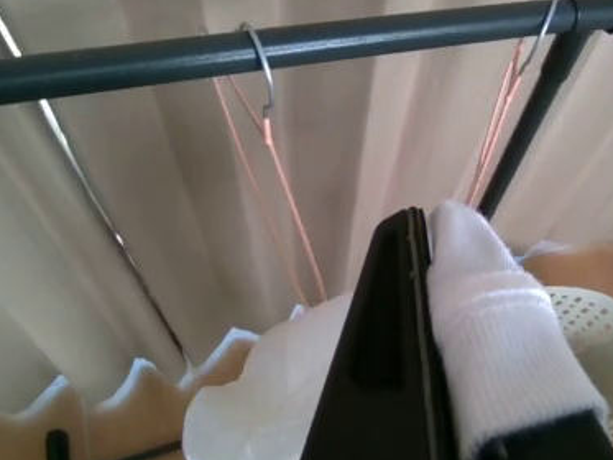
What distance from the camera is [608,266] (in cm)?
152.4

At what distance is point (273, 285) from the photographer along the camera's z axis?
1.194m

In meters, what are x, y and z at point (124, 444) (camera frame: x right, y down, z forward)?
(-0.417, 0.499, 1.293)

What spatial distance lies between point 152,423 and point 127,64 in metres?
1.203

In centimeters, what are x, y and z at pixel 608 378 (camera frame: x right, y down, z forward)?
(73.7, 36.4, 120.1)

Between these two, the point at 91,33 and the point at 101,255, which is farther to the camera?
the point at 101,255

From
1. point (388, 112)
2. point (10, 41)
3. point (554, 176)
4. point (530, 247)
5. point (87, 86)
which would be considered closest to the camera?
point (87, 86)

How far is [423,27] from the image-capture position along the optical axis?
0.303 meters

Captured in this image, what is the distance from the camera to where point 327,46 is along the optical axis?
29.8cm

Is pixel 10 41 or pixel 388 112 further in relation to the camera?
pixel 388 112

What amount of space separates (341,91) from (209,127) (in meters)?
0.180

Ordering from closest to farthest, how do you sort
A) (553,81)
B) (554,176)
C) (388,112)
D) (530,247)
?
(553,81), (388,112), (554,176), (530,247)

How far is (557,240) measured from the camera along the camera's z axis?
1479 millimetres

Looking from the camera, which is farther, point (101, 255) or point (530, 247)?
point (530, 247)

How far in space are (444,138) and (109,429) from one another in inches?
40.33

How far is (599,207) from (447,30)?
1.258m

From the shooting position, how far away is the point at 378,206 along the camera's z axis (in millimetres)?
1015

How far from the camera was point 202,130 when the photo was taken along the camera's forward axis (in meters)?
0.741

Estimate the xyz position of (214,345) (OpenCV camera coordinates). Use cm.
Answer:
(-22.2, 28.6, 135.9)

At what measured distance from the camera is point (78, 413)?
134.0 cm

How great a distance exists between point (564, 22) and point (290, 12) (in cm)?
35.5

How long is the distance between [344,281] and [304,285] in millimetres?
96

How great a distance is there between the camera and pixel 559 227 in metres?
1.394
